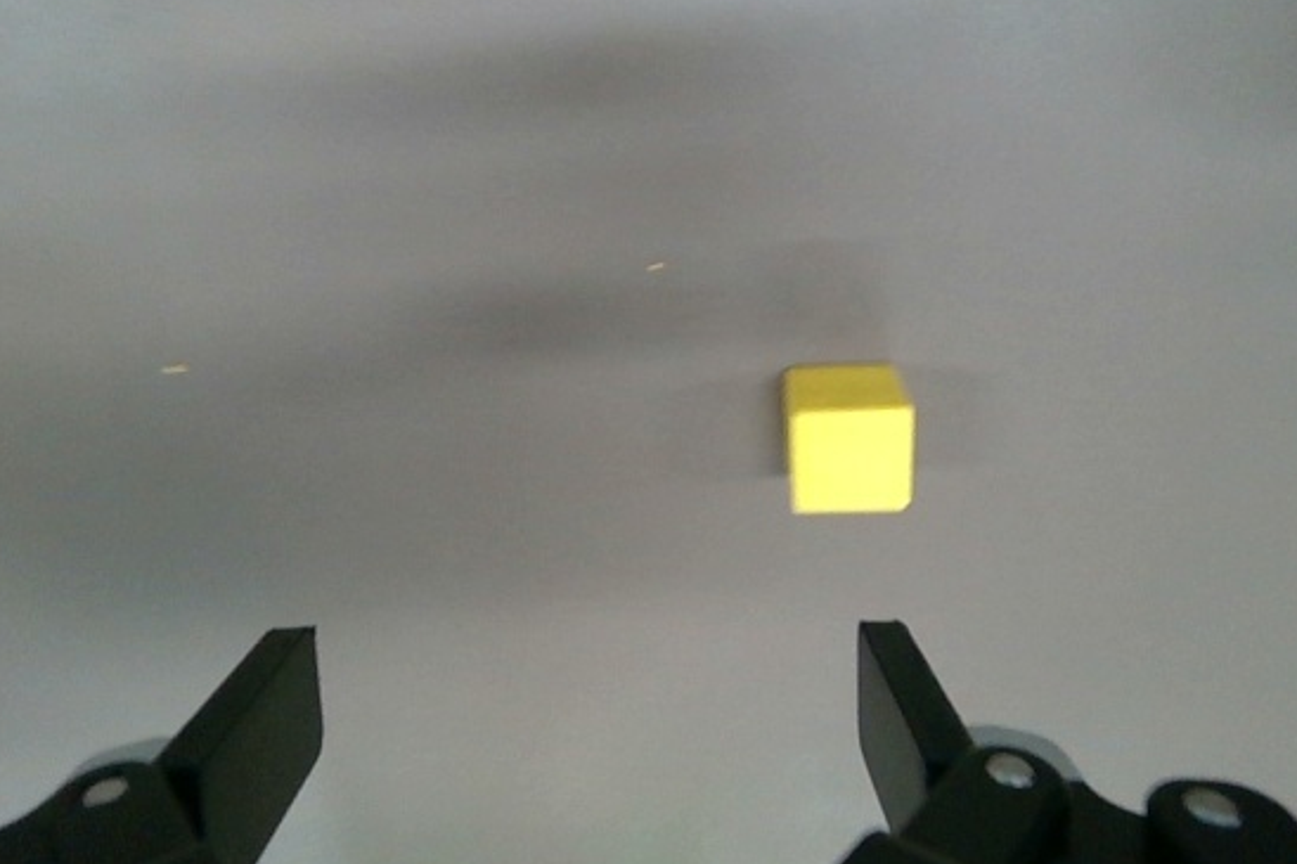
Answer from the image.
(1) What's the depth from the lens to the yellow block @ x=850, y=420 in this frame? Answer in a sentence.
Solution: From the lens, the yellow block @ x=850, y=420 is about 38.9 cm away.
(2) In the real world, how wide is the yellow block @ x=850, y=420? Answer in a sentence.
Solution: To grasp the yellow block @ x=850, y=420, the gripper must open about 5.3 cm.
